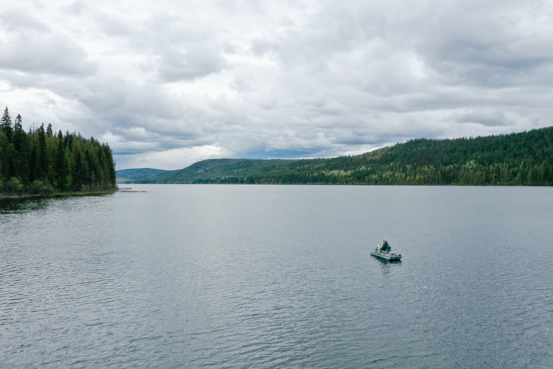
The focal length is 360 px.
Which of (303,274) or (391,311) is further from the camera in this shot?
(303,274)

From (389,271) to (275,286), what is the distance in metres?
14.9

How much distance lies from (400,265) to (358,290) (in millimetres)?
12790

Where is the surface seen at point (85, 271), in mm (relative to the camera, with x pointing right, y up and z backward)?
(-21050, -9597, -39438)

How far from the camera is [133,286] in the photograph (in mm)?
34656

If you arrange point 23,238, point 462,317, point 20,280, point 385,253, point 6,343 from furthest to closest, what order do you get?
point 23,238 > point 385,253 > point 20,280 > point 462,317 > point 6,343

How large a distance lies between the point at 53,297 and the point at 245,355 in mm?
19784

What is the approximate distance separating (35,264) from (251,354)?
33.5 m

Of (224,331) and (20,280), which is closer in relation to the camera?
(224,331)

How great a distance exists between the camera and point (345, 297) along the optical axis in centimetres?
3219

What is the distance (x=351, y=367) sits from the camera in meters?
20.8

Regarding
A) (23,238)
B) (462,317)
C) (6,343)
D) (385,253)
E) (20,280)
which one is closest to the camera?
(6,343)

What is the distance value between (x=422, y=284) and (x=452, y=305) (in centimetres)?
613

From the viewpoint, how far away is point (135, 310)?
93.8ft

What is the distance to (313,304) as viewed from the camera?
99.4ft

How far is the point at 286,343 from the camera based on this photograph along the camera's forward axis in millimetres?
23469

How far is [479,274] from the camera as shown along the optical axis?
39.3 m

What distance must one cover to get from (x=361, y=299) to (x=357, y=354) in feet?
32.0

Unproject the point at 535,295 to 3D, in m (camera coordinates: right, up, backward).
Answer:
(23.47, -10.05, -32.44)

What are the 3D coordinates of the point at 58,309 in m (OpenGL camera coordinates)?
(-17.37, -9.96, -28.47)

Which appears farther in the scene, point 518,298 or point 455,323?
point 518,298

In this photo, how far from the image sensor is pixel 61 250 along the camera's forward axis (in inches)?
1966

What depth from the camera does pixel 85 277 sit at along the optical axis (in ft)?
122
